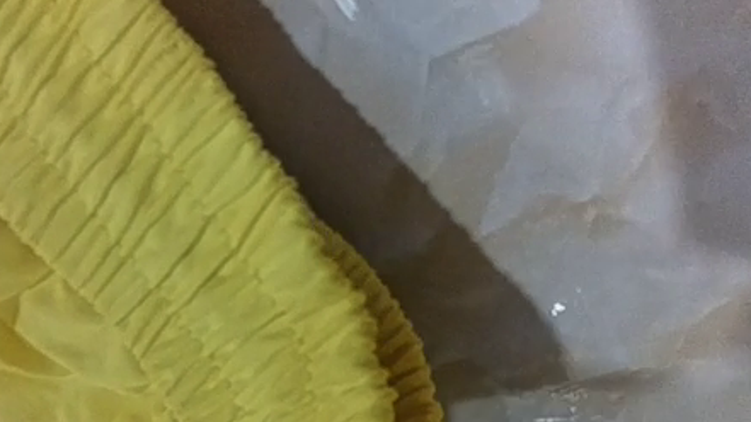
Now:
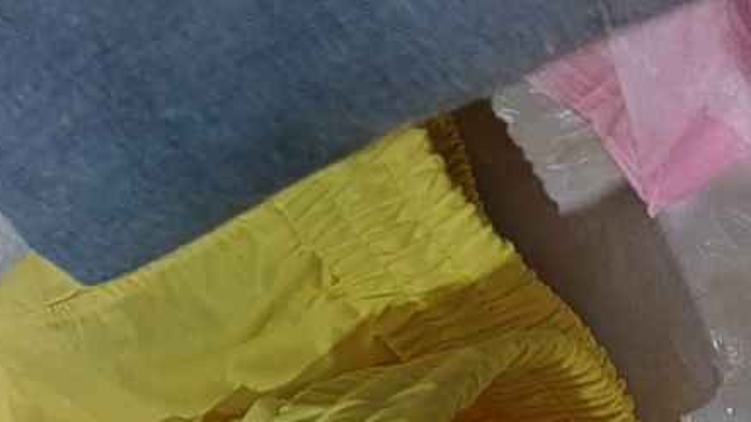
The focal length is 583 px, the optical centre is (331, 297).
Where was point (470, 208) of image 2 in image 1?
moved
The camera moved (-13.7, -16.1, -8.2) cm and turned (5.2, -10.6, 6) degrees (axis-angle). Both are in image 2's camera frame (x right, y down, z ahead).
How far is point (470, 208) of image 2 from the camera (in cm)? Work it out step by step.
In image 1: it moved, so can't triangulate
Estimated depth ≈ 12.2 cm
